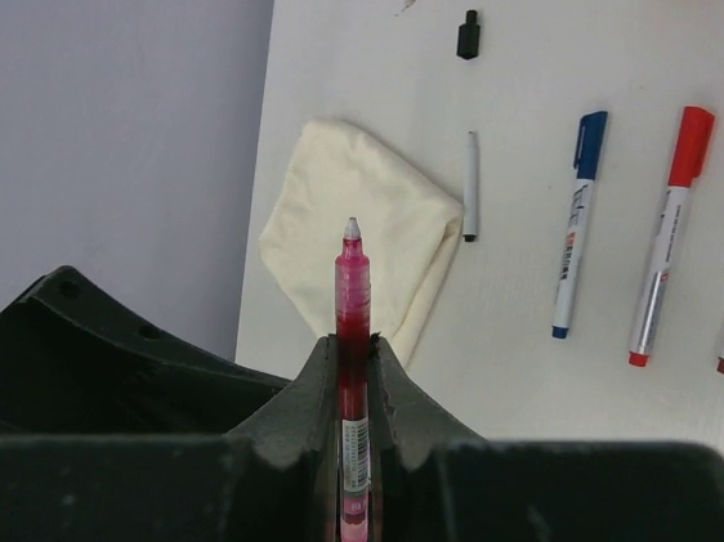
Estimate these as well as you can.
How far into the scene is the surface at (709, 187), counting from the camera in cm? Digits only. 26.1
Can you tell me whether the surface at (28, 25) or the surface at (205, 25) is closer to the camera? surface at (28, 25)
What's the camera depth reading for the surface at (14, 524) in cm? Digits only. 3.1
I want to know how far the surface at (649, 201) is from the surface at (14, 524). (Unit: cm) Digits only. 31.7
